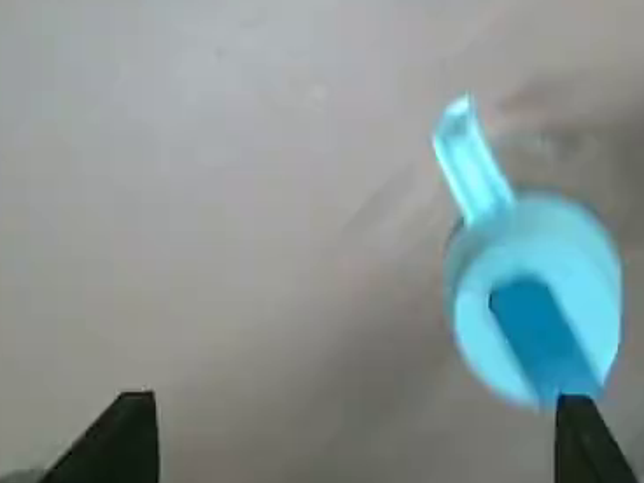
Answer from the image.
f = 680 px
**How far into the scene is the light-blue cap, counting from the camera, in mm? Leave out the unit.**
249

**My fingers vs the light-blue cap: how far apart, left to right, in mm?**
right: 56

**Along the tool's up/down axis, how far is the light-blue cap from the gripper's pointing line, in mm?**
up: 10

